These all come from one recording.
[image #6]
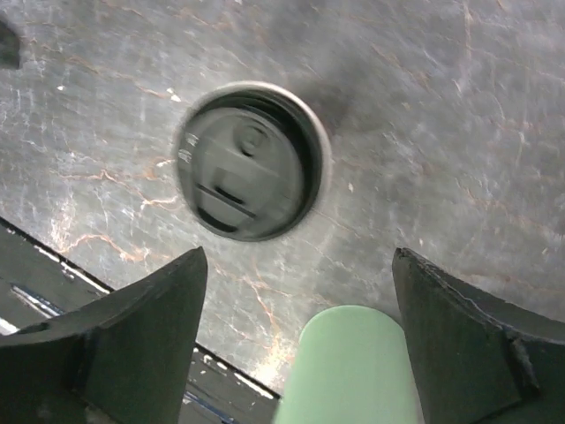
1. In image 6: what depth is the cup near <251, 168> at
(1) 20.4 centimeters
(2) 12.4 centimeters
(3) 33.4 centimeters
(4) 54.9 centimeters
(1)
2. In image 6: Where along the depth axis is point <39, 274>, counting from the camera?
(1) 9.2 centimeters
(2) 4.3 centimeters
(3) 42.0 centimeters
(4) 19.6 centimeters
(3)
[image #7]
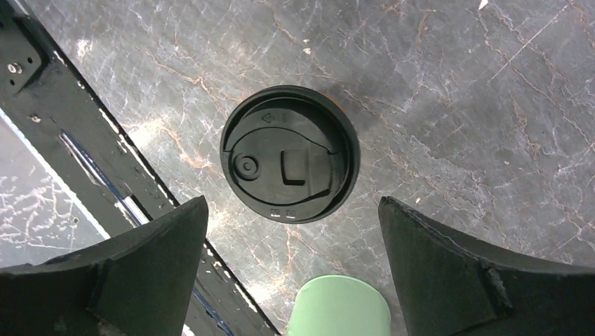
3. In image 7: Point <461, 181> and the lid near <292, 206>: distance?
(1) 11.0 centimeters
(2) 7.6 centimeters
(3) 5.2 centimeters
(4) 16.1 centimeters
(4)
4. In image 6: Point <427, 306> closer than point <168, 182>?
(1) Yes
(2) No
(1)
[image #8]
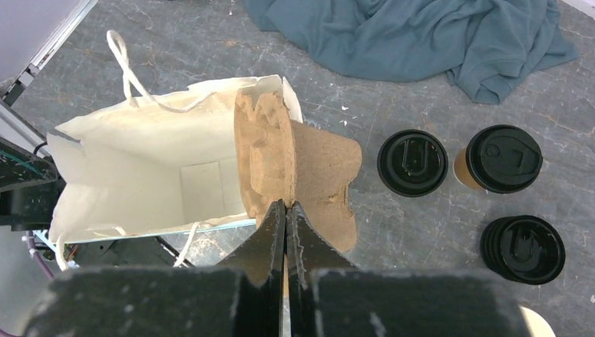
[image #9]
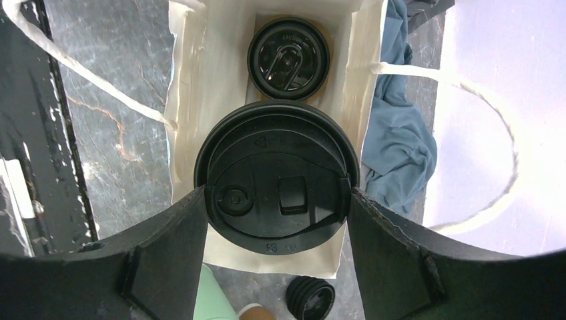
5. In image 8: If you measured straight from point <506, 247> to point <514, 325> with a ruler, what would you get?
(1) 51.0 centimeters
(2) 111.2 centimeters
(1)
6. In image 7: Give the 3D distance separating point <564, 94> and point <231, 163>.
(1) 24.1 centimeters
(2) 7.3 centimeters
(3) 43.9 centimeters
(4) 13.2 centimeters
(1)
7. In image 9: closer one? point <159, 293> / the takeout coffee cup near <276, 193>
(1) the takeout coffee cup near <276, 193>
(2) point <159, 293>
(2)
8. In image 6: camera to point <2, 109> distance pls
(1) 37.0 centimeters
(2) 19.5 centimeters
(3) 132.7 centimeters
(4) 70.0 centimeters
(1)
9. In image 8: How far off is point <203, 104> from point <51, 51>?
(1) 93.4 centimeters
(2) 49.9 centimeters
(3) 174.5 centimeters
(2)
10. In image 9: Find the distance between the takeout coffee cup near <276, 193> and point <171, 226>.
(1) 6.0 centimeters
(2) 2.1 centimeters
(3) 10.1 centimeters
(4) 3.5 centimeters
(1)
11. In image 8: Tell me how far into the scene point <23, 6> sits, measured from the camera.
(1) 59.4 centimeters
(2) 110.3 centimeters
(1)
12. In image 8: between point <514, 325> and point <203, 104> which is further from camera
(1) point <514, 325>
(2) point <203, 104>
(2)
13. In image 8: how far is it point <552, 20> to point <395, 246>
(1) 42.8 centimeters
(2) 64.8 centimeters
(1)
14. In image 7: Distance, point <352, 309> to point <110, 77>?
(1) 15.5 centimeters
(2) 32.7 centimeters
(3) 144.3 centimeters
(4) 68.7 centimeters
(2)
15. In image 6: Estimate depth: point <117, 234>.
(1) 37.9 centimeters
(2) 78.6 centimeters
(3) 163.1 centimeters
(1)
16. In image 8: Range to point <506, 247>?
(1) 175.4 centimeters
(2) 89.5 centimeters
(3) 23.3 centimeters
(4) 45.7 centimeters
(4)
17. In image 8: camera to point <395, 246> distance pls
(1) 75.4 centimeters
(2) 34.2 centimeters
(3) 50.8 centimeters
(3)
